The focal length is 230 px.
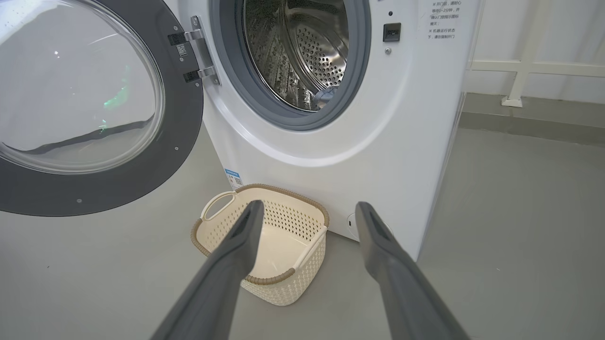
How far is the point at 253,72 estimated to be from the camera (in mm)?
517

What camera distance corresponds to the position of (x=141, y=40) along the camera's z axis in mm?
394

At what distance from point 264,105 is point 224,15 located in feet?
0.590

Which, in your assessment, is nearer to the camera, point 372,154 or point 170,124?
point 372,154

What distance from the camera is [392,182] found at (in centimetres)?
39.0

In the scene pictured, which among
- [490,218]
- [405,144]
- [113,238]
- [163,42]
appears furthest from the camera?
[113,238]

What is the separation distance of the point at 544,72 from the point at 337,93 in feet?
2.742

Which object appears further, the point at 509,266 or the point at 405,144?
the point at 509,266

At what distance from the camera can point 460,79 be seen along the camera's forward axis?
0.263m

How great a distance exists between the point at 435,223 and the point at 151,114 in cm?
67.0

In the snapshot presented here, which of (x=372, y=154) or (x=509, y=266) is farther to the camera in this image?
(x=509, y=266)

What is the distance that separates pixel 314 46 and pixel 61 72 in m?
0.542

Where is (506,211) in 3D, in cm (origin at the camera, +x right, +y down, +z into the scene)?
(51.2, 10.7, 56.3)

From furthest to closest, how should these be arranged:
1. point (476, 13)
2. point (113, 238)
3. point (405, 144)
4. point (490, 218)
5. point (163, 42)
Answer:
point (113, 238) → point (490, 218) → point (163, 42) → point (405, 144) → point (476, 13)

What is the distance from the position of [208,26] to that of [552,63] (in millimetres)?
1023

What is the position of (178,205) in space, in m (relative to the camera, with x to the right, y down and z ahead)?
(-0.418, 0.126, 0.789)

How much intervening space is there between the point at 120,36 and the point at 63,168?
0.790ft

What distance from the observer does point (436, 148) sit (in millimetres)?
320

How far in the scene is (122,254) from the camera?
2.122ft

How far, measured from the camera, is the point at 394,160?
1.203 ft

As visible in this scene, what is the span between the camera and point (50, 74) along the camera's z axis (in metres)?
0.331

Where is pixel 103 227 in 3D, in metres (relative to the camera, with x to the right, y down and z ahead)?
(-0.662, 0.198, 0.761)

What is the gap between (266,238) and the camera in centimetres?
61.4
